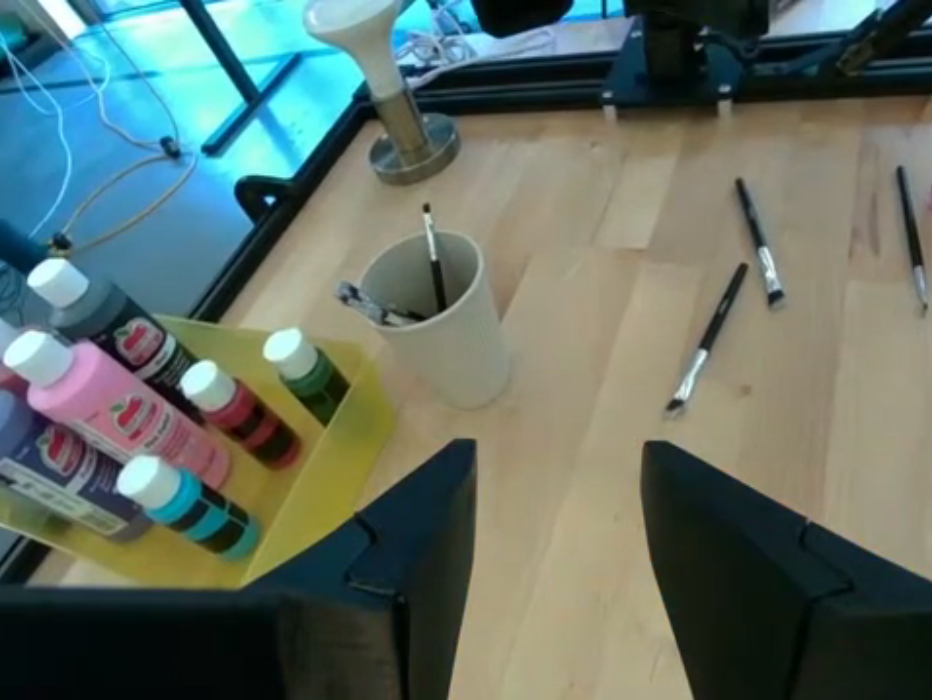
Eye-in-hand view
Is the pink bottle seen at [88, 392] on the right-hand or left-hand side of the cup in this picture?

left

Considering the location of the pink bottle seen at [88, 392], what displacement along the camera's left/right, up/down and forward/back would the yellow tray seen at [301, 498] need to reach it? Round it.

left 5 inches, up 2 inches, forward 0 inches

In this photo, which way must the yellow tray seen at [301, 498] travel vertically to reach the cup: up or down?

up

